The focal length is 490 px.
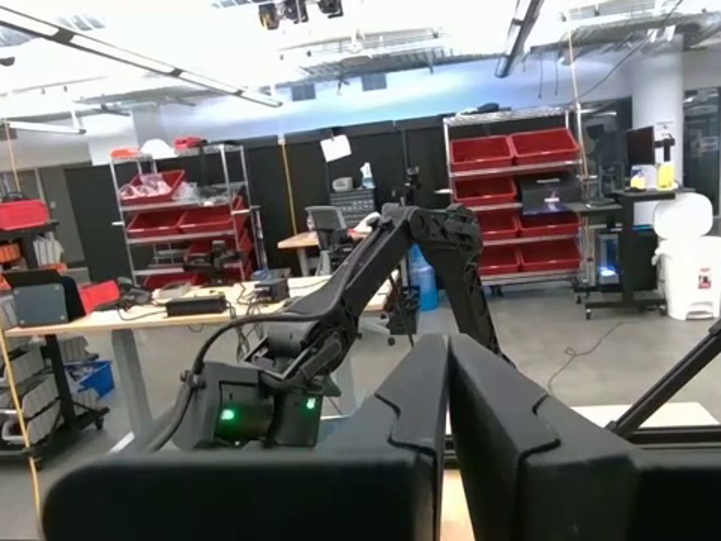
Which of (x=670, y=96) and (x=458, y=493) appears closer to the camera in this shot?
(x=458, y=493)

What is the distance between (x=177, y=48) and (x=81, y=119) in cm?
175.3

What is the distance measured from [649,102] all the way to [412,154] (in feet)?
7.878

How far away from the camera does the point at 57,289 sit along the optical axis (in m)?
2.411

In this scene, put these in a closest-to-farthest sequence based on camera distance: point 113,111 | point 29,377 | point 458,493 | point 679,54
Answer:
point 458,493
point 29,377
point 679,54
point 113,111

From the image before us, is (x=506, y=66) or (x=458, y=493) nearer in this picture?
(x=458, y=493)

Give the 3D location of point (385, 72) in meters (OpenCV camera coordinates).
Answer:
(0.270, -2.092, 5.156)

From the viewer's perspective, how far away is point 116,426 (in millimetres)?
3038

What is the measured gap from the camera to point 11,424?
2.632m

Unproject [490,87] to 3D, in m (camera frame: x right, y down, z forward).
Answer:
(1.370, -1.920, 5.020)

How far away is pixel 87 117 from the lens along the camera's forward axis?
17.993ft

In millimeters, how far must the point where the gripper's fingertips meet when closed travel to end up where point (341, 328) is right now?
377

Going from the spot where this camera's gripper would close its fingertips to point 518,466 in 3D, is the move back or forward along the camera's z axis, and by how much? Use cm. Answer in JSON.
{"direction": "back", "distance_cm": 5.1}

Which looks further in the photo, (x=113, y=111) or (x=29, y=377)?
(x=113, y=111)

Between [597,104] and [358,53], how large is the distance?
241.3 cm

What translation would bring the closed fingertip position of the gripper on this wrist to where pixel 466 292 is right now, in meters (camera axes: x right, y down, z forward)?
(0.122, 0.009, 0.529)

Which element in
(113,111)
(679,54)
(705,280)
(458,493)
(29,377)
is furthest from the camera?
(113,111)

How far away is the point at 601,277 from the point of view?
3988mm

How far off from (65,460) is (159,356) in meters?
1.361

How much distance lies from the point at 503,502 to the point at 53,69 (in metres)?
5.823

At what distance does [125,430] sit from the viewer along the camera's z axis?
2984 mm

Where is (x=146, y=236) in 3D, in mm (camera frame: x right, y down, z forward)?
(-2173, -344, 5157)

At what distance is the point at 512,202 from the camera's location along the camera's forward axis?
4.335 m

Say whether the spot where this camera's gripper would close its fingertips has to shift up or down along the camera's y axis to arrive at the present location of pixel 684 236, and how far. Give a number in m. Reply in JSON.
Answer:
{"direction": "up", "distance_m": 0.269}

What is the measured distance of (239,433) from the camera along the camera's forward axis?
415 mm

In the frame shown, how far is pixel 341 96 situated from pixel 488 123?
1.643 m

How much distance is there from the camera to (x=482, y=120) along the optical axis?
4.546 meters
